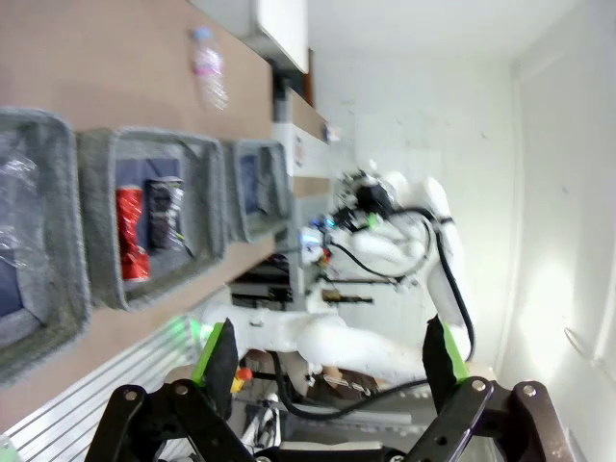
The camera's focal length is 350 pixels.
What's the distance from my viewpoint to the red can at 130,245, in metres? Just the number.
0.42

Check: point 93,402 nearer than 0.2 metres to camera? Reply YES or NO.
NO

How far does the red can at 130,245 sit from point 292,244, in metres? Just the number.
1.62

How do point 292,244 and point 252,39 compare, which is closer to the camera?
point 252,39

